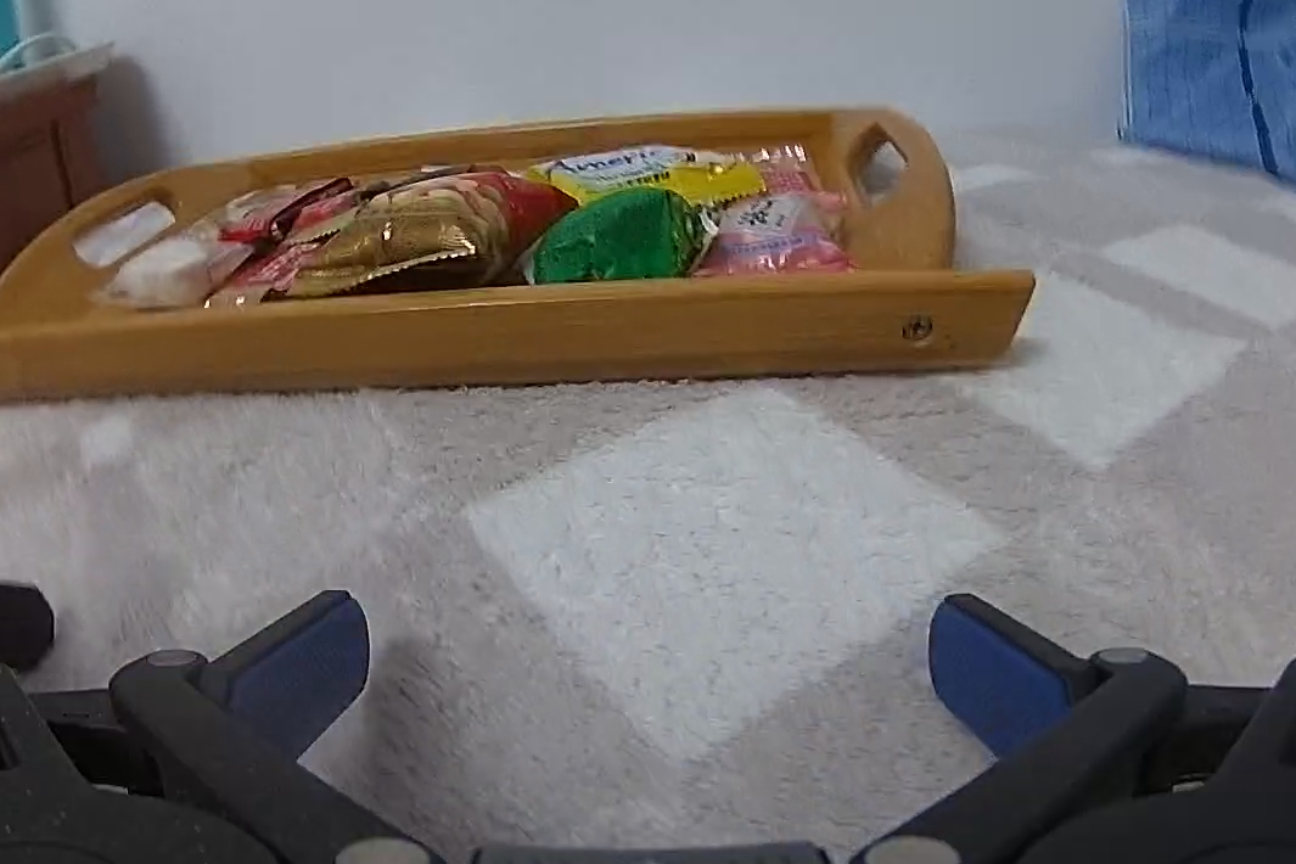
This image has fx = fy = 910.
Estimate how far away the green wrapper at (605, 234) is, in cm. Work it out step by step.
Actual span ≈ 4.8 cm
Endpoints: (542, 238), (708, 229)
Span in the image = sqrt((708 - 542)^2 + (238 - 229)^2) = 166 px
Distance = focal length * actual span / span in the image = 910 * 4.8 / 166 = 26.3 cm
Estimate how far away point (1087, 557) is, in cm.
16.8
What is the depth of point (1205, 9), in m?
0.553
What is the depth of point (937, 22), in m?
0.610
